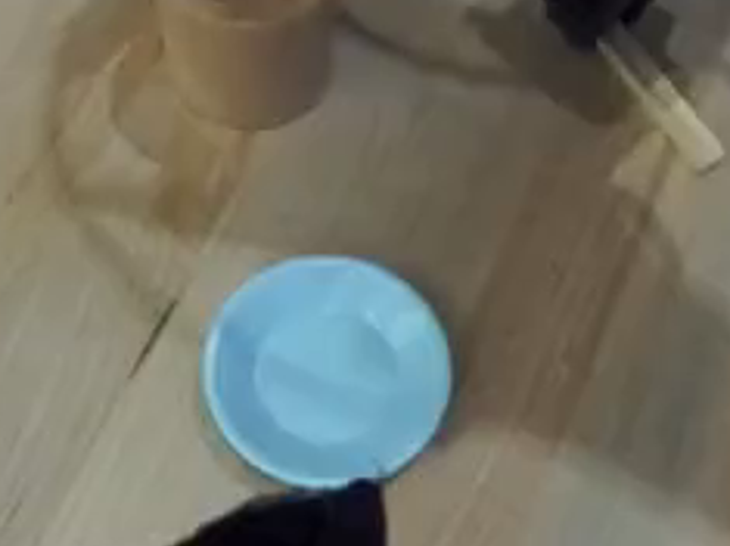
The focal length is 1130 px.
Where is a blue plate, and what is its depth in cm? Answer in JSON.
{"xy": [324, 349], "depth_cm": 37.2}
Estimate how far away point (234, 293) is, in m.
0.379
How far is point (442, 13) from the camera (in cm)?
42.2
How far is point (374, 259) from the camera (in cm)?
38.8
